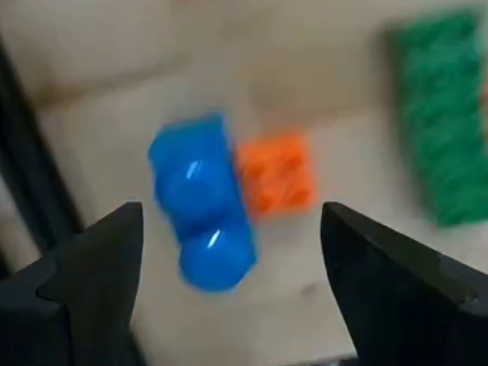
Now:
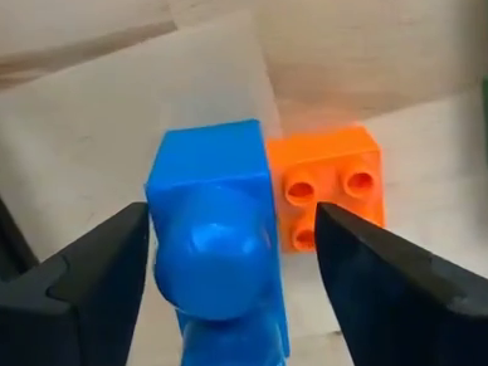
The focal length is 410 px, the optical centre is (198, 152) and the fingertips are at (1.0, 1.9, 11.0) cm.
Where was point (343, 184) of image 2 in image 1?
[305, 168]
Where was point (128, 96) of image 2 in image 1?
[153, 107]
